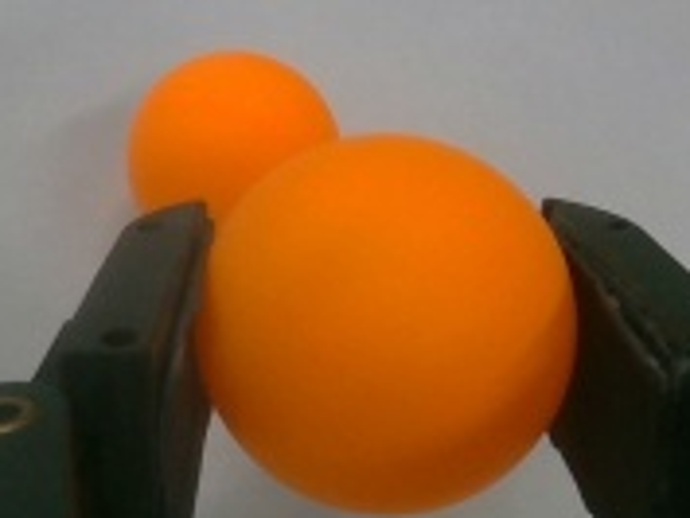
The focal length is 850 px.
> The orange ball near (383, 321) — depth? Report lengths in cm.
7.4
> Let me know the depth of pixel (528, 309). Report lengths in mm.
80
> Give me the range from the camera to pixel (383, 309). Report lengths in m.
0.074
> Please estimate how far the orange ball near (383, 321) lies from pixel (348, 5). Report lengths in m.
0.159
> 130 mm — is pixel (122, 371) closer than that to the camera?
Yes
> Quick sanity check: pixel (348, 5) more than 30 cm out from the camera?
No
